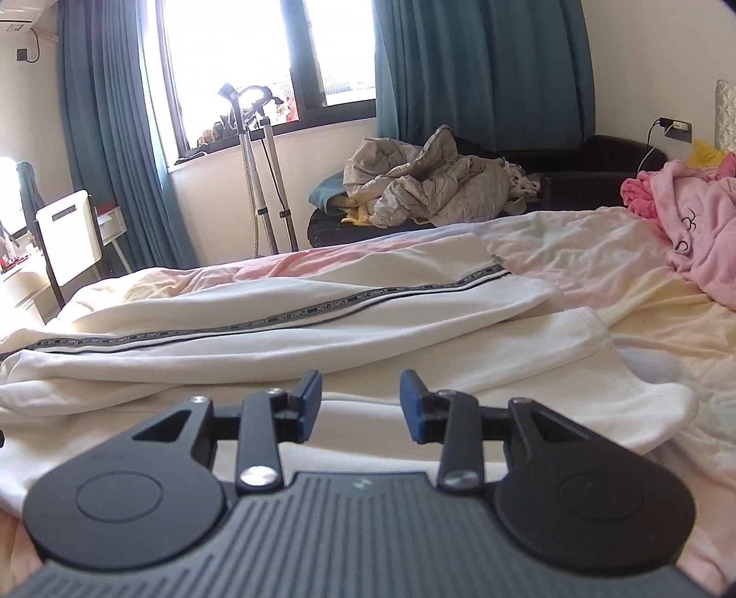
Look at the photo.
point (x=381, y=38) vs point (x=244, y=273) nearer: point (x=244, y=273)
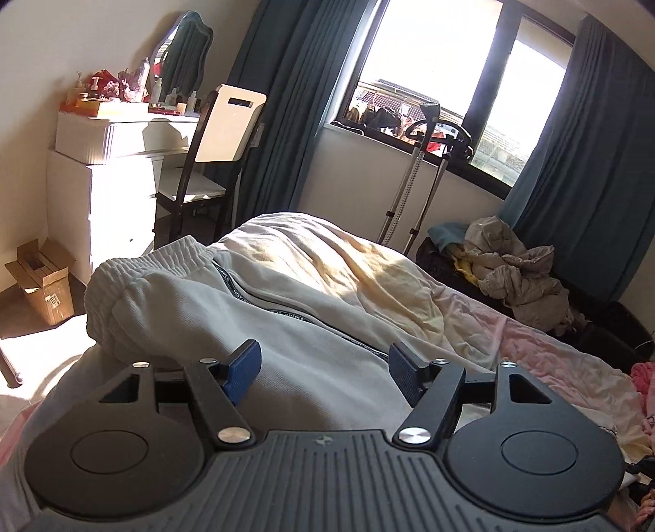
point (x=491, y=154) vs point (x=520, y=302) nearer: point (x=520, y=302)
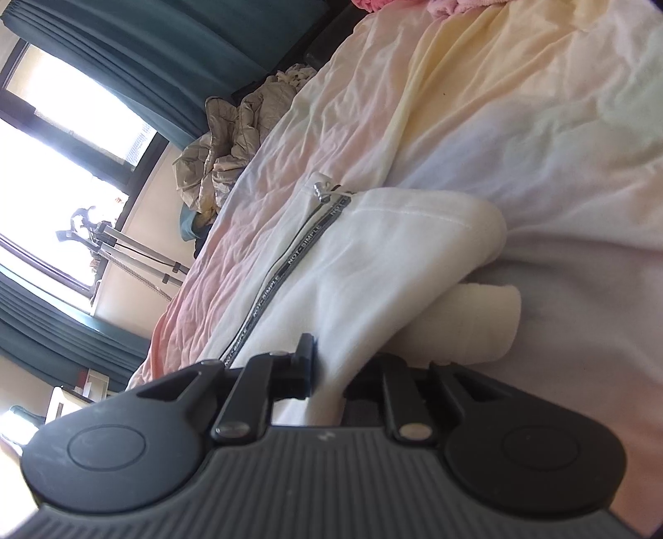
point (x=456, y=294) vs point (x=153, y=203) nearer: point (x=456, y=294)
